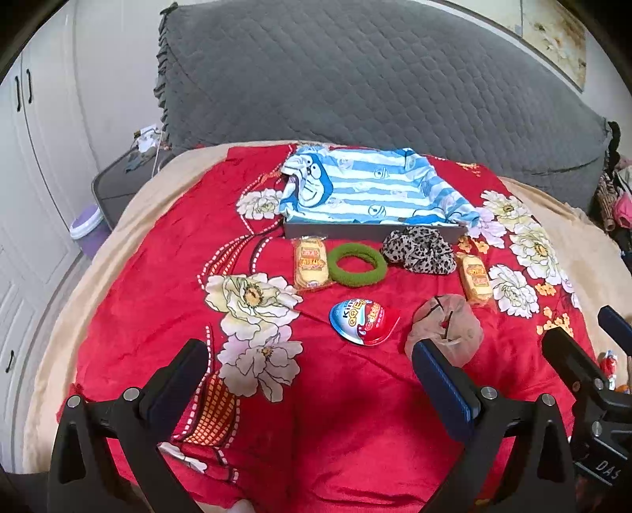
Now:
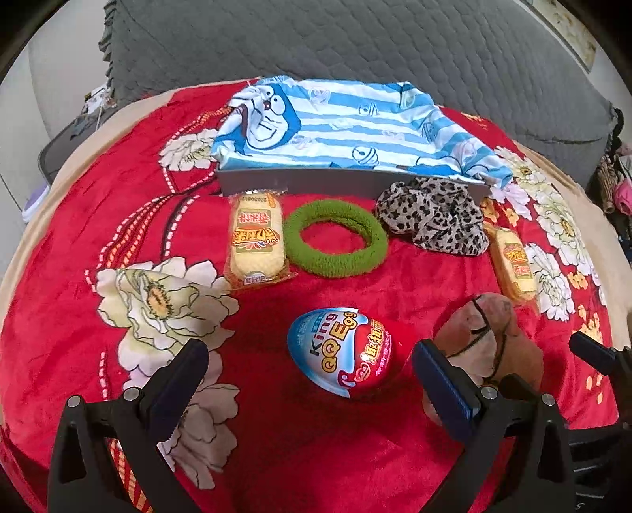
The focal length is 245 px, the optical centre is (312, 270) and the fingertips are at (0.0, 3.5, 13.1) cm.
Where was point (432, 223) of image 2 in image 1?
[414, 255]
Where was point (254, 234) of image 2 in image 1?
[311, 261]
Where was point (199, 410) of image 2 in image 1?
[280, 349]
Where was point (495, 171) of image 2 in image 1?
[466, 215]
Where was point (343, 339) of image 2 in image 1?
[359, 309]
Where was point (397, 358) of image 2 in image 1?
[389, 324]
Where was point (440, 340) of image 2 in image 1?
[415, 317]
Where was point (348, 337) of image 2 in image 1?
[362, 308]
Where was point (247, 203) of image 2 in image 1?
[305, 244]
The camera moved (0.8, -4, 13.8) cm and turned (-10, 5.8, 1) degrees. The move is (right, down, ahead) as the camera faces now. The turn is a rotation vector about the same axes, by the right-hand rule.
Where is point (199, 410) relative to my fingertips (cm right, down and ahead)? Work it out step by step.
Match in image 1: (280, 349)
Lens distortion: too large to triangulate
Depth by eye ≈ 11.5 cm
Right of the camera ≈ -6.6 cm
Down from the camera ≈ 8.2 cm
From the fingertips = (right, down, depth) - fingertips = (-6.6, 8.2, 11.5) - (0.0, 3.5, 13.1) = (-6.6, 4.7, -1.6) cm
Is that point where the fingertips would close? no
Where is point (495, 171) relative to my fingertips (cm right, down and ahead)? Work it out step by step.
Match in image 1: (466, 215)
Lens distortion: too large to triangulate
Depth by eye ≈ 20.2 cm
Right of the camera ≈ 20.7 cm
Down from the camera ≈ -11.3 cm
From the fingertips = (right, down, depth) - fingertips = (20.7, -11.3, 20.2) - (0.0, 3.5, 13.1) = (20.7, -14.8, 7.1) cm
Is that point where the fingertips would close? no
